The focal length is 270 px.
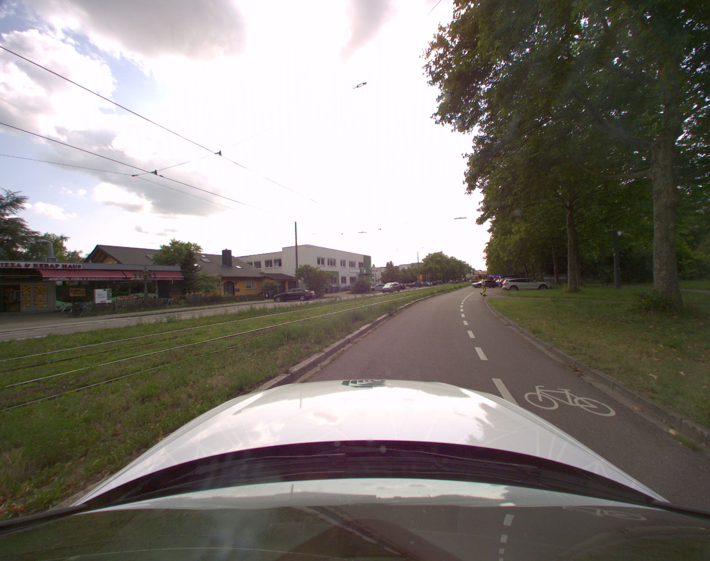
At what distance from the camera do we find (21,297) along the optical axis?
21695 mm

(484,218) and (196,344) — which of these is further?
(484,218)

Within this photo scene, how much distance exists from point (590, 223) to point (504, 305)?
14210 millimetres

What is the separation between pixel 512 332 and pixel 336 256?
2093 inches

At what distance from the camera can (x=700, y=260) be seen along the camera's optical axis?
2820 cm

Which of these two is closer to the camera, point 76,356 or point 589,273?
point 76,356

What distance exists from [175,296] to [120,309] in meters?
11.3

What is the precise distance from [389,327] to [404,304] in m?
7.55

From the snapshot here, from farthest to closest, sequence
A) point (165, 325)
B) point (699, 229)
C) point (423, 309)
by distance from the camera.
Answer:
1. point (699, 229)
2. point (423, 309)
3. point (165, 325)

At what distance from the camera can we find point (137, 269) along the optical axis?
25.1 metres

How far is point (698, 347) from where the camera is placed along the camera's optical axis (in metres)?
4.97

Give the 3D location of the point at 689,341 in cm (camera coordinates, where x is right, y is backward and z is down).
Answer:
(663, -534, 124)

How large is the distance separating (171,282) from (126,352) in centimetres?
2540

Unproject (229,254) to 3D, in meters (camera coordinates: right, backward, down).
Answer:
(-20.48, -41.74, -3.85)

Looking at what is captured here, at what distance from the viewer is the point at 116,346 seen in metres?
7.46

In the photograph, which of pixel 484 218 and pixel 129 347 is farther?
pixel 484 218

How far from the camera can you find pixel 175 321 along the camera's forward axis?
11.6 m

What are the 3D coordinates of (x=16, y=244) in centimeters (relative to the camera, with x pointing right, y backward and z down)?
(-4566, -3526, -447)

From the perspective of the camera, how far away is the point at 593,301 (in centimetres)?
1215

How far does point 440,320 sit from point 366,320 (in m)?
2.83

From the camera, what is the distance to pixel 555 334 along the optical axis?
6422 mm

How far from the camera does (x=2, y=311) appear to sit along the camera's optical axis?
20369 millimetres

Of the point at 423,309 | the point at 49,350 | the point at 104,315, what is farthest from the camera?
the point at 104,315
